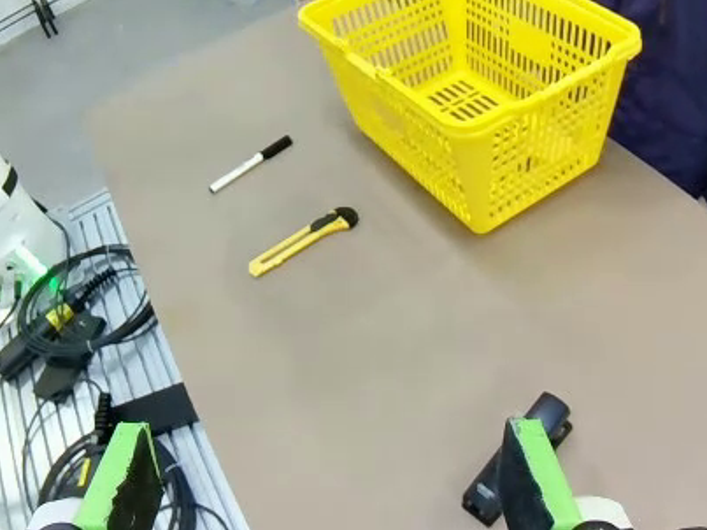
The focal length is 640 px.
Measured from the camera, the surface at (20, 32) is 3701 millimetres away.
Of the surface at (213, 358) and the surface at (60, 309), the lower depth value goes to the surface at (213, 358).
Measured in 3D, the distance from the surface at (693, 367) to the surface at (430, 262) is 303 millimetres.
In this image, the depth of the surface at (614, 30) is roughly 575 millimetres.
